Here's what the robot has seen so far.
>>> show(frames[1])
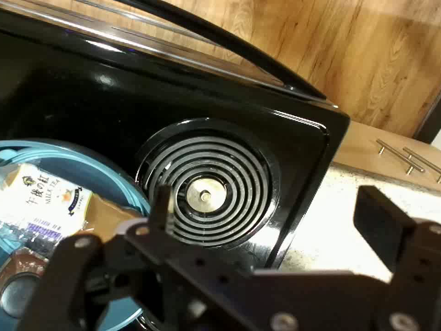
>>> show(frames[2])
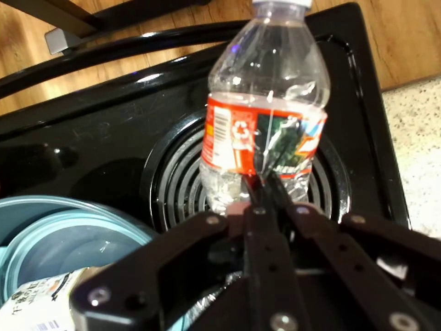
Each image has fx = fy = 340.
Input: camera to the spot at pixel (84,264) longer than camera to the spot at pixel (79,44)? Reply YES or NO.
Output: NO
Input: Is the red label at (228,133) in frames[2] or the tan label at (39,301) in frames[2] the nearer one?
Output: red label
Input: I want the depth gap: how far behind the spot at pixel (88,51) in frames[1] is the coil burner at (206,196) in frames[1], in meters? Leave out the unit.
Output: 0.097
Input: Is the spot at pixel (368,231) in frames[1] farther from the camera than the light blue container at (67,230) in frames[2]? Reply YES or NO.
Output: NO
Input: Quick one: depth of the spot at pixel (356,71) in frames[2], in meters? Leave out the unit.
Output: 0.354
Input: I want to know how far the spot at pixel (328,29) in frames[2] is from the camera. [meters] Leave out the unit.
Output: 0.351
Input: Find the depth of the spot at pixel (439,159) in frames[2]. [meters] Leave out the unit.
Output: 0.415
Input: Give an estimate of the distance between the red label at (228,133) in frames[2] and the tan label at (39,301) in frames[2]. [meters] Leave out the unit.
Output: 0.275
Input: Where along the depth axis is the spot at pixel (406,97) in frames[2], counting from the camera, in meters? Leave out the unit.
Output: 0.409
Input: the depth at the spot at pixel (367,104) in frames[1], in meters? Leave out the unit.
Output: 1.471
